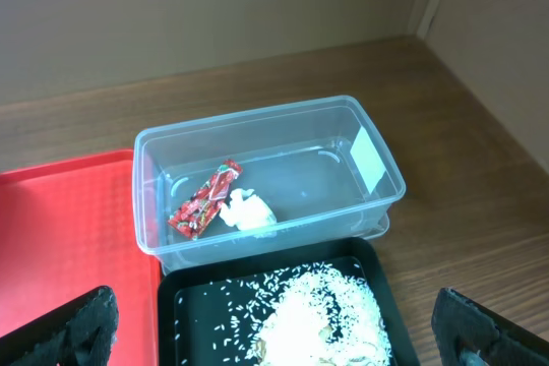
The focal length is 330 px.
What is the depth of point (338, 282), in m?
0.42
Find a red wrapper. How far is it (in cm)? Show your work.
Location: (190, 220)
Opposite edges: (180, 231), (239, 167)
Apparent size = sqrt((239 - 180)^2 + (231 - 167)^2) = 87 px
Physical size: about 12.9 cm
Distance = focal length * physical size / apparent size = 330 * 12.9 / 87 = 48.9 cm
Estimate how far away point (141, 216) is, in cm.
36.6
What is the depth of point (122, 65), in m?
0.62
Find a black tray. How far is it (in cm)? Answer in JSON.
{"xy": [199, 313], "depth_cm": 40.2}
